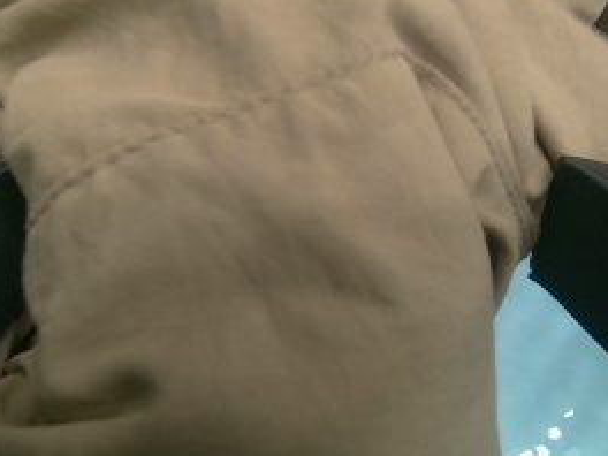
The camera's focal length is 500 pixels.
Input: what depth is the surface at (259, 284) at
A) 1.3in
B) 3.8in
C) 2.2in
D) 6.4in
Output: C) 2.2in
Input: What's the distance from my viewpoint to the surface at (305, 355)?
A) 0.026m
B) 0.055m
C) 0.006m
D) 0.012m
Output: B) 0.055m
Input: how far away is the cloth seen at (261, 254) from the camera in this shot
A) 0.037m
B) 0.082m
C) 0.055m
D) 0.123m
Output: C) 0.055m
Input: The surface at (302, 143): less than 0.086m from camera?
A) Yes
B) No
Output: A) Yes
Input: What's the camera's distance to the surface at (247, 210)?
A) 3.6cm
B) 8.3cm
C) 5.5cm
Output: C) 5.5cm
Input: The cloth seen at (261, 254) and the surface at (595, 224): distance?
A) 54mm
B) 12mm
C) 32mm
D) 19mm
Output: A) 54mm
